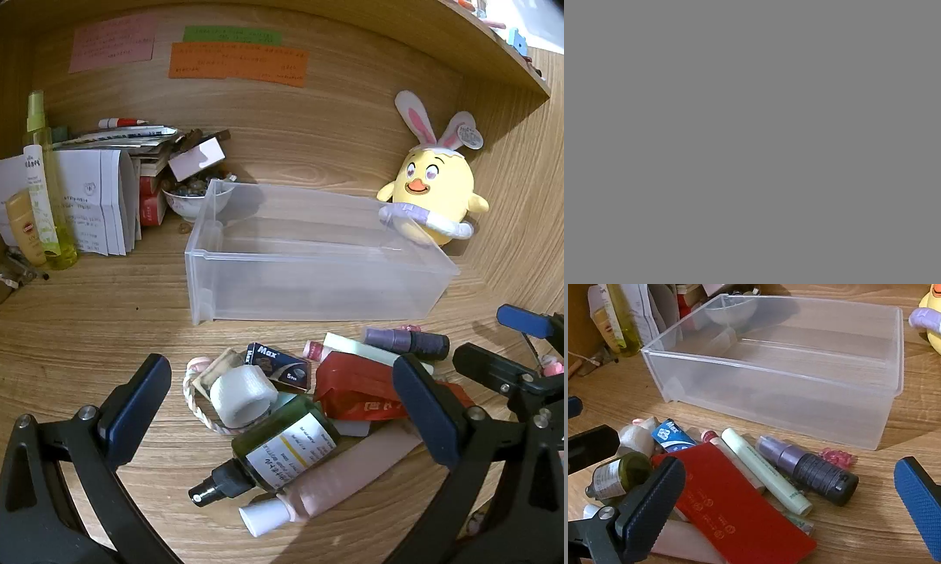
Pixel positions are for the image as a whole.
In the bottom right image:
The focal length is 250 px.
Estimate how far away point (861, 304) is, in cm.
27.8
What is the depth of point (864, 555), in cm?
13.8
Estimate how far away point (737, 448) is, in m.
0.208
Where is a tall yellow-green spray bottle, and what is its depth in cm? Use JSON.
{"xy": [615, 307], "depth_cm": 34.3}
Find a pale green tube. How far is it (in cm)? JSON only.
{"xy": [769, 473], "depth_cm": 18.6}
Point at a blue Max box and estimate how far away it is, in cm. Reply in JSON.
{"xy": [672, 435], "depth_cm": 22.1}
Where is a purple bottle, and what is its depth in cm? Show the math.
Location: (809, 469)
Opposite edges: (797, 483), (812, 452)
Span in the image = sqrt((812 - 797)^2 + (483 - 452)^2) = 34 px
Real span ≈ 2.6 cm
Distance = focal length * real span / span in the image = 250 * 2.6 / 34 = 19.1 cm
